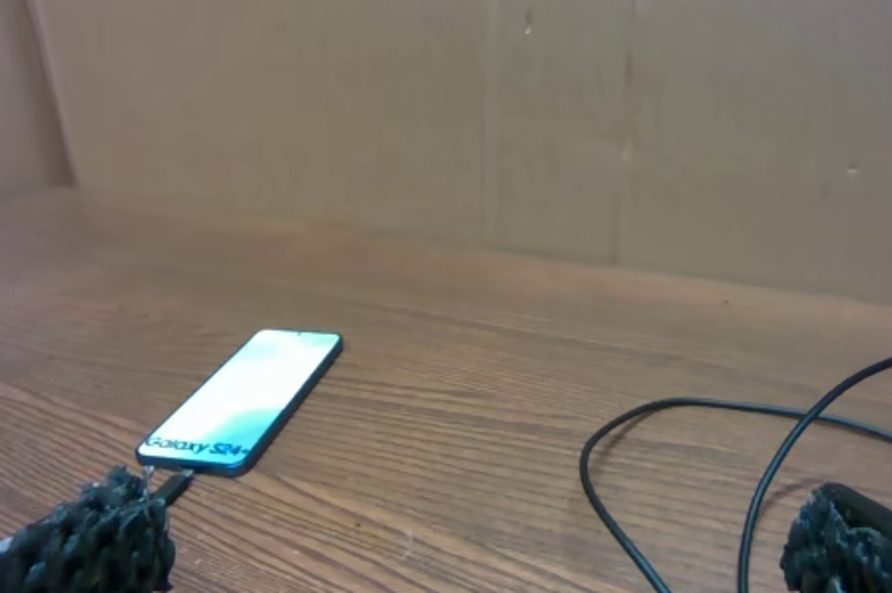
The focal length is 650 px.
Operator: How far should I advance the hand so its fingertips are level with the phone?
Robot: 24.9cm
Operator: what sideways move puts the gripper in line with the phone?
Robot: 17.6cm to the left
